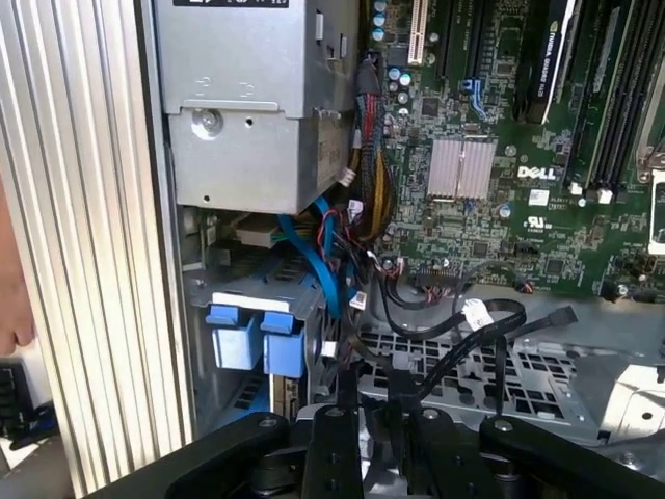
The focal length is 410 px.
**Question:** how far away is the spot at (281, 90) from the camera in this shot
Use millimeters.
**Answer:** About 173 millimeters.

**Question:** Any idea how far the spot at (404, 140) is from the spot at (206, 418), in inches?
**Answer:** 9.5 inches or so.

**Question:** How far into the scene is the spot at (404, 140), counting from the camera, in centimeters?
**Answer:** Around 30.8 centimeters.

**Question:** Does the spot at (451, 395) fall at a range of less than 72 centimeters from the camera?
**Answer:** yes

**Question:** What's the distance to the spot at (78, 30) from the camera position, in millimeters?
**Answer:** About 354 millimeters.

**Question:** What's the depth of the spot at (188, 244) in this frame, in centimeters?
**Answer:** Estimated at 22.4 centimeters.

